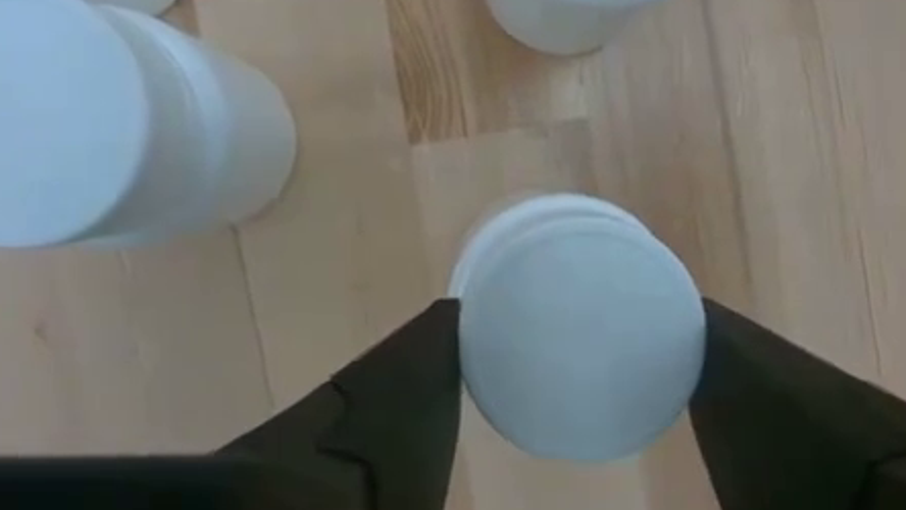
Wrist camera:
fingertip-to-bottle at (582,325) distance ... 0.5 in
